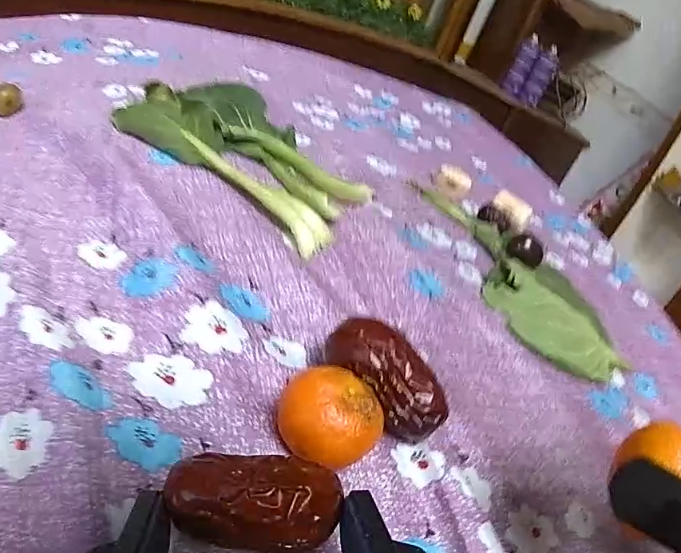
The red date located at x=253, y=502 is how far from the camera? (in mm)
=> 106 mm.
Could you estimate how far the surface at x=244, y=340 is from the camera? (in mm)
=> 178 mm.
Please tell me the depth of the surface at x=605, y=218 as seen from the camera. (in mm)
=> 1326 mm.
